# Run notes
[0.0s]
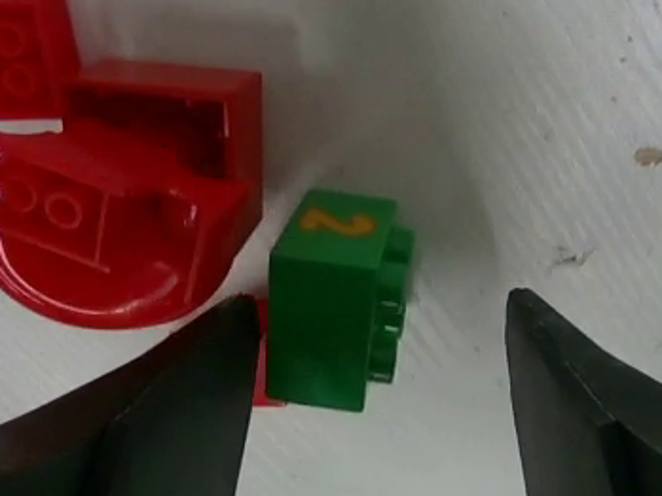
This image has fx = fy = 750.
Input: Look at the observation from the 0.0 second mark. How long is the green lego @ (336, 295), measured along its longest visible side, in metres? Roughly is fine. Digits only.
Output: 0.04
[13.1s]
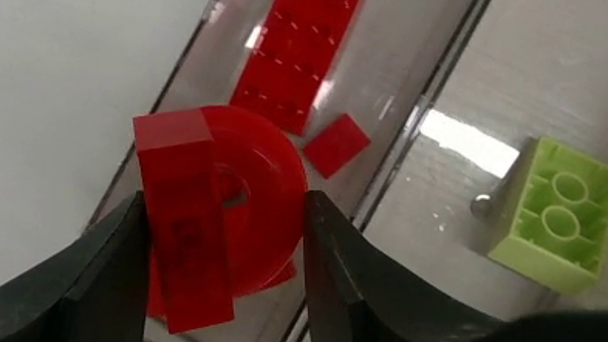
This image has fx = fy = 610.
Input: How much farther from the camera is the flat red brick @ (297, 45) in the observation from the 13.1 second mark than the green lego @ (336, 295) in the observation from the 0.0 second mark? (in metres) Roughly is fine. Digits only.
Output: 0.11
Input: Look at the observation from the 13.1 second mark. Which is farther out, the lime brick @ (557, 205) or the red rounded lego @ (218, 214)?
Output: lime brick
